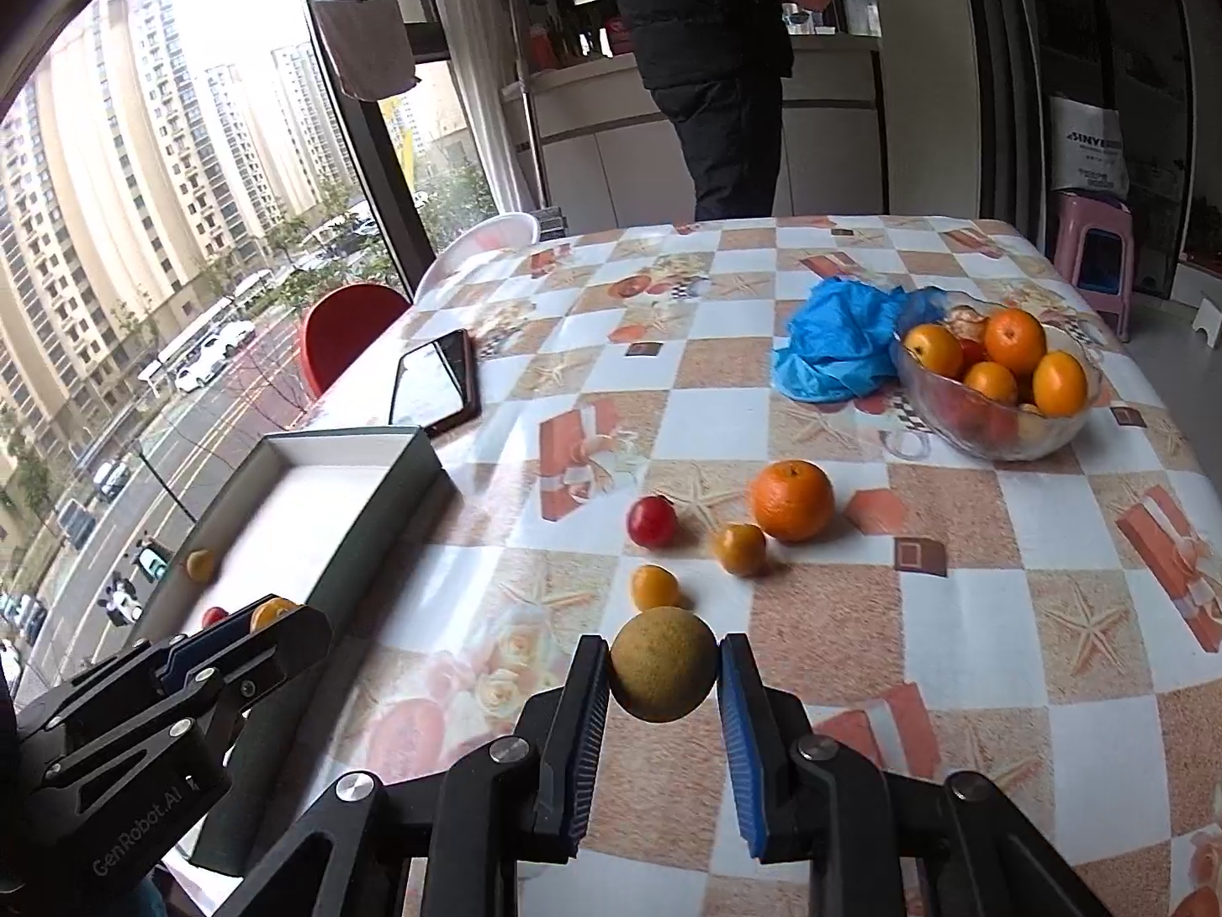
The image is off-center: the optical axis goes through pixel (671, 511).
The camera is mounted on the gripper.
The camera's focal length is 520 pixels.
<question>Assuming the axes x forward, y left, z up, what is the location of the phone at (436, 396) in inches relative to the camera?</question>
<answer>[14.6, 6.9, 3.9]</answer>
